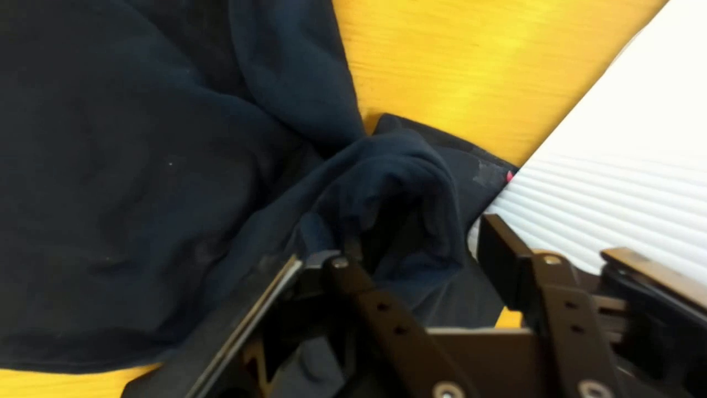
Input: Please identify which of point (540, 125) and point (78, 297) is nearest the camera. Tell me briefly.
Output: point (78, 297)
Input: Please identify which of point (29, 279) and point (562, 305) is nearest the camera. Tell me briefly.
Output: point (562, 305)
Input: the depth at point (474, 21)? (in millimetres) Roughly is fine. Tell me briefly.
Output: Approximately 236 mm.
Input: the depth at point (77, 359)? (in millimetres) Roughly is fine. Tell me briefly.
Output: About 212 mm from the camera.
Input: What's the z-distance of point (111, 269) from the camera? (in millimetres) Roughly is fine. Answer in a sentence.
Output: Point (111, 269) sits about 208 mm away.
Input: Give me the direct distance from point (540, 125) to point (474, 21). (in millimetres) Roughly is fine. Tell me briefly.
Output: About 81 mm, straight-line.
Input: Could you tell me how far apart point (77, 359) and point (562, 305) really are? (in millimetres) Roughly is fine. Answer in a sentence.
Output: They're about 234 mm apart.
